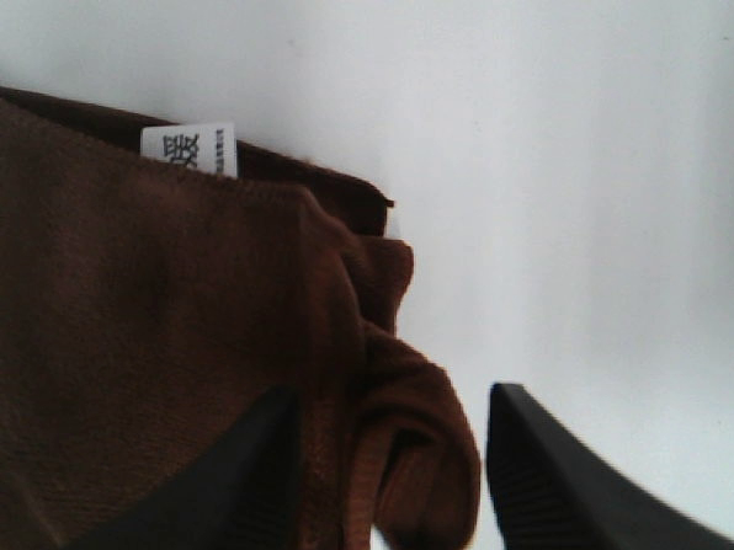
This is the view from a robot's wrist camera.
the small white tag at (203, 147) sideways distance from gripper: 57 millimeters to the left
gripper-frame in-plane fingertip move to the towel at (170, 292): 60 millimeters to the left and 6 millimeters up
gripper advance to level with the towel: 55 millimeters
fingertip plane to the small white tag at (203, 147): 90 millimeters
